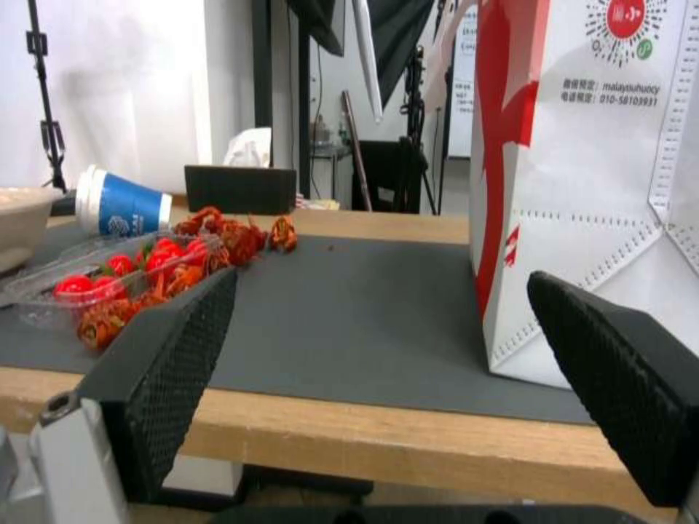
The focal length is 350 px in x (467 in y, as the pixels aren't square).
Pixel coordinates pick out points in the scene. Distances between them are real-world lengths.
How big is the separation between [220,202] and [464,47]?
2.297 m

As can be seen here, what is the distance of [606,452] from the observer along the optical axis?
0.688ft

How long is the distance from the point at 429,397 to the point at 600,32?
0.681 feet

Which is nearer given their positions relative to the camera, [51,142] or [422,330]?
[422,330]

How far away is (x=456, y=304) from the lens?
394mm

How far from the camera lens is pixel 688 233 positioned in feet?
0.746

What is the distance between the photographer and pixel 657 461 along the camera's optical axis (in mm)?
71

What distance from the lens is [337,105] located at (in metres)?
2.929

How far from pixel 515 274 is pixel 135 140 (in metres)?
0.957

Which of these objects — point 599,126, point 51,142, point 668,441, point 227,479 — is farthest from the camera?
point 227,479

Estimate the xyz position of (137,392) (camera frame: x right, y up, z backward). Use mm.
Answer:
(-41, -18, -68)

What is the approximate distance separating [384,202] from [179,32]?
2.256m

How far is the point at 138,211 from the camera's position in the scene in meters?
0.562

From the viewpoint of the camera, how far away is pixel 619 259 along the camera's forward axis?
0.238 m

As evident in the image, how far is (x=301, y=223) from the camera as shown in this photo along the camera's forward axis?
0.736m

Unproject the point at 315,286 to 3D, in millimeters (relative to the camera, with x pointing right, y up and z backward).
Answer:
(-41, -19, -429)

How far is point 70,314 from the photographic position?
1.009 ft

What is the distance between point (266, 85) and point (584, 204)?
35.47 inches

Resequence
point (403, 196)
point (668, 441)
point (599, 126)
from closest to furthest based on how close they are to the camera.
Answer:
1. point (668, 441)
2. point (599, 126)
3. point (403, 196)

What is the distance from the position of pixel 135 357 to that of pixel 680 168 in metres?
0.303

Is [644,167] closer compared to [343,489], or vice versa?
[644,167]

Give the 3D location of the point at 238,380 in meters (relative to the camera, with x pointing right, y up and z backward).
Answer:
(-0.083, -0.064, -0.263)
